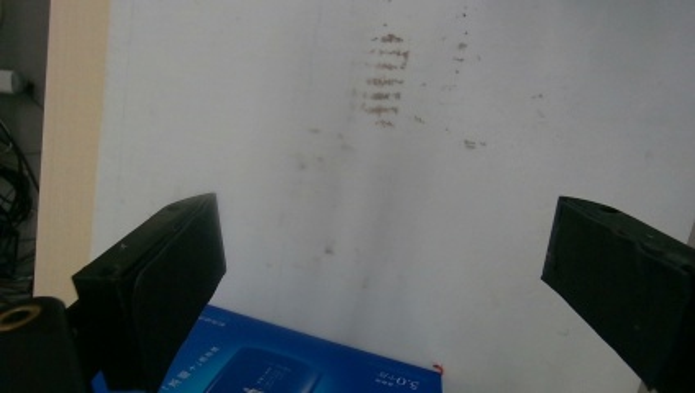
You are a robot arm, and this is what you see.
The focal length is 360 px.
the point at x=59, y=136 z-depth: 37.6 centimeters
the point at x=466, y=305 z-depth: 28.7 centimeters
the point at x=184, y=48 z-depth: 31.7 centimeters
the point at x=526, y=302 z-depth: 27.8 centimeters
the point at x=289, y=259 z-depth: 31.4 centimeters
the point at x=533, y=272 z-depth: 27.5 centimeters
